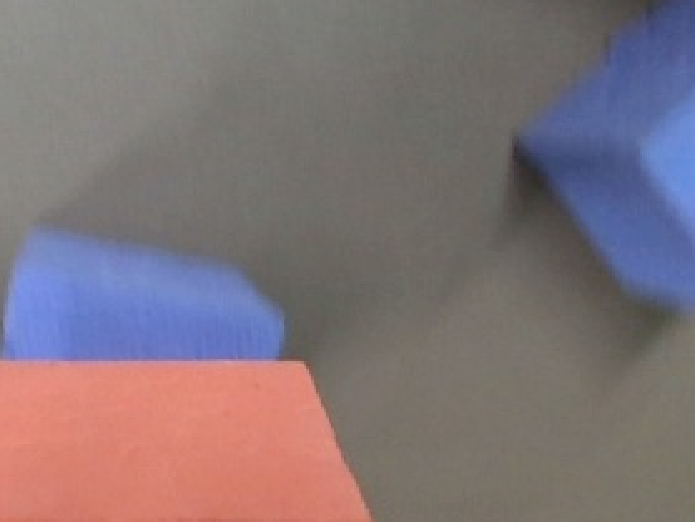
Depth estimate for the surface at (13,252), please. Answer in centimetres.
24.8 cm from the camera.

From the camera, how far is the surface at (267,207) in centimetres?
26.4 cm, roughly.

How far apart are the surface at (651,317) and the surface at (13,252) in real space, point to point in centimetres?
Around 18.6 cm.

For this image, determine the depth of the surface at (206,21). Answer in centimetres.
Approximately 25.1 cm.

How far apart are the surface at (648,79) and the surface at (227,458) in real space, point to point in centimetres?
Estimated: 16.0 cm.

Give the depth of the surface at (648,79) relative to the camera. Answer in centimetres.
Depth: 24.8 cm.

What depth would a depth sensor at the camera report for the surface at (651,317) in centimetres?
The camera is 30.2 cm from the surface at (651,317).

